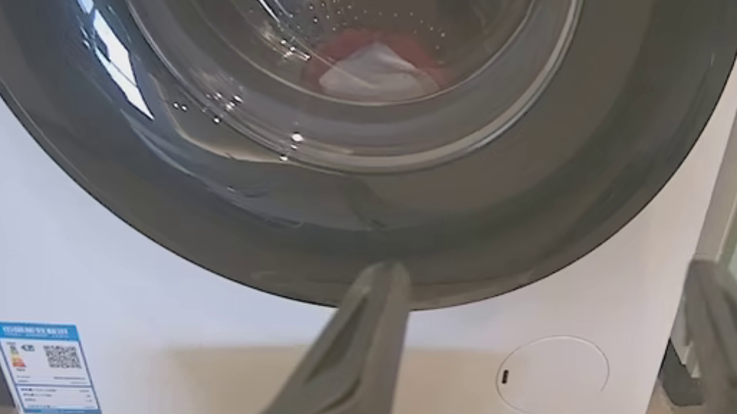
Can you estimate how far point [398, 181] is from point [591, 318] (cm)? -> About 23.6cm
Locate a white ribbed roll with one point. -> This image doesn't seem to have a white ribbed roll in it.
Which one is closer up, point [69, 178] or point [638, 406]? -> Point [69, 178]
